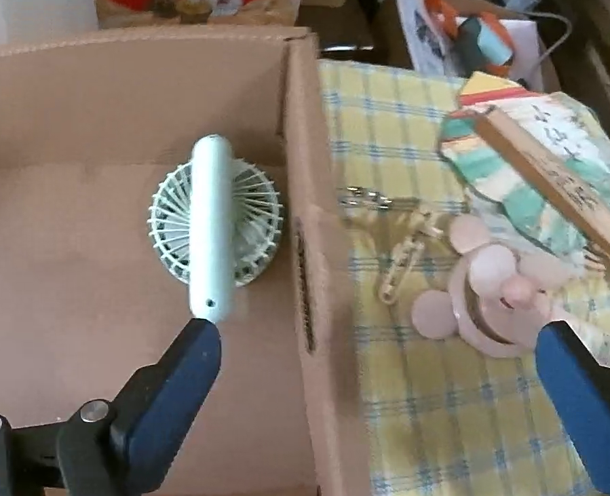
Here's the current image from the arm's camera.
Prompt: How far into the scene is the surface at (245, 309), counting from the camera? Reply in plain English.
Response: 266 millimetres or so.

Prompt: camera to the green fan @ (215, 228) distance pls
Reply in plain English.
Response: It's 228 millimetres away.

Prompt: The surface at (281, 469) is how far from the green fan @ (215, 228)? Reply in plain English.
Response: Best guess: 149 millimetres.

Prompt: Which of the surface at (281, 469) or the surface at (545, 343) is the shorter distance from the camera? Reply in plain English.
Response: The surface at (545, 343) is the nearer one.

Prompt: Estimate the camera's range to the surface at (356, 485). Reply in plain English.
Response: 135 millimetres or so.

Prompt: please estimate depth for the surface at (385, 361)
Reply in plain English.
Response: The surface at (385, 361) sits about 277 millimetres away.

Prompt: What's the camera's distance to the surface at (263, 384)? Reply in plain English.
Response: About 251 millimetres from the camera.

